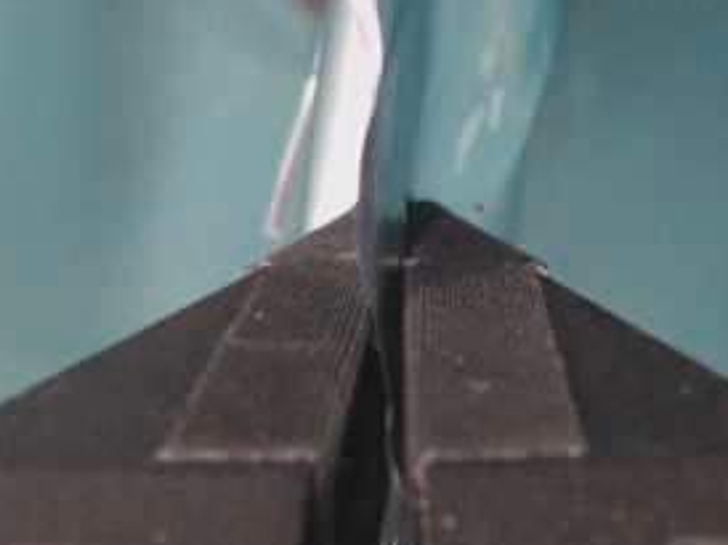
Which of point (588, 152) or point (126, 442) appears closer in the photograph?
point (126, 442)

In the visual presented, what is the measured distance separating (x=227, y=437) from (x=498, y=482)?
0.053 ft

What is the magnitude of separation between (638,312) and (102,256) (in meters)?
0.100

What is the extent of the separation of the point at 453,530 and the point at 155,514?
15 millimetres

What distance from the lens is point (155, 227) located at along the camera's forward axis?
0.306m

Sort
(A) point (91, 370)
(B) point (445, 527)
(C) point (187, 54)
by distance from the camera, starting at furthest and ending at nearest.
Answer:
(C) point (187, 54) → (A) point (91, 370) → (B) point (445, 527)

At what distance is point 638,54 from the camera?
11.83 inches

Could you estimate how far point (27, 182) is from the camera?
30.0cm

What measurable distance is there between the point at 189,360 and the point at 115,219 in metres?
0.200

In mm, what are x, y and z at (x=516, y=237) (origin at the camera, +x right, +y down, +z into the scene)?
(28, -6, 315)

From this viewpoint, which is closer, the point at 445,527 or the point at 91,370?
the point at 445,527

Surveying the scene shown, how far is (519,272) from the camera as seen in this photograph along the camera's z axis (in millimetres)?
126

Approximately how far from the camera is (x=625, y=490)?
87 mm

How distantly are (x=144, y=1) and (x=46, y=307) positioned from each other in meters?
0.060

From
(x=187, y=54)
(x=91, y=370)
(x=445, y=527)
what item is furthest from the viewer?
(x=187, y=54)

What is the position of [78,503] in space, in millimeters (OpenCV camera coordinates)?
(-14, 12, 88)

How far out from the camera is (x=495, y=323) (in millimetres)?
115

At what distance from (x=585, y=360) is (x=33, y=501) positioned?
0.036 m

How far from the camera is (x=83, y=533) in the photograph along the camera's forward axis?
0.279 ft

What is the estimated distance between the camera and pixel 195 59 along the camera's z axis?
0.293m

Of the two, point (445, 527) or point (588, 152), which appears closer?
point (445, 527)

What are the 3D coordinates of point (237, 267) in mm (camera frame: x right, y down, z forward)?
(-23, -1, 312)

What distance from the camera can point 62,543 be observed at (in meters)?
0.084
